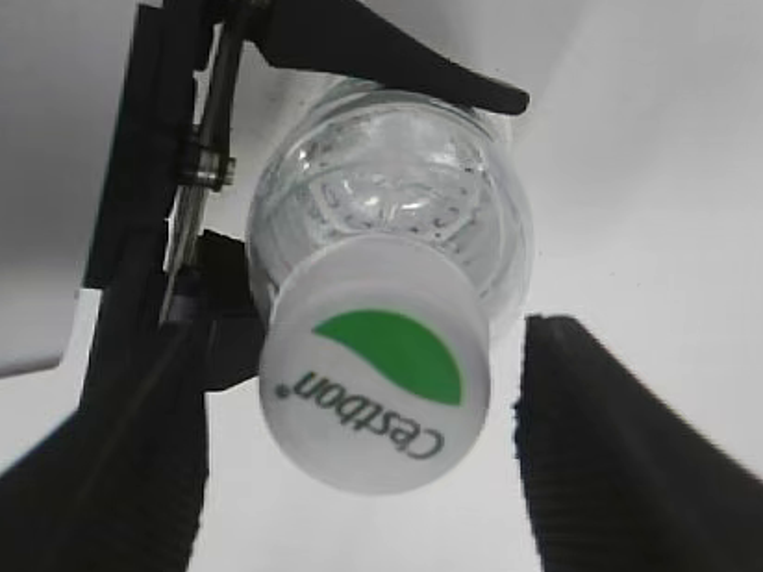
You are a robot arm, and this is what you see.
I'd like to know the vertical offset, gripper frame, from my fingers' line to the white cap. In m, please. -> In the tool frame, the up-or-down offset from the tool line to the white cap is 0.007 metres up.
